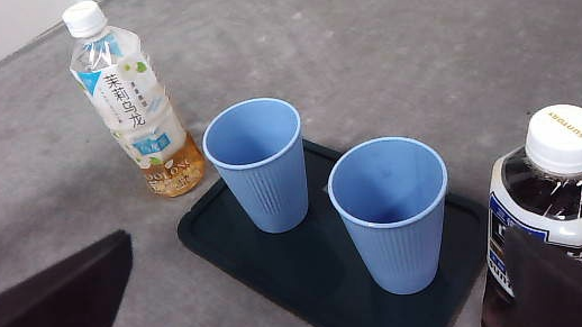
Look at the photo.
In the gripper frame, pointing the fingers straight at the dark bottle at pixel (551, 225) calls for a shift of 109 mm right and 59 mm down.
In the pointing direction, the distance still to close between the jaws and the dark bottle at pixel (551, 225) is 100 mm.
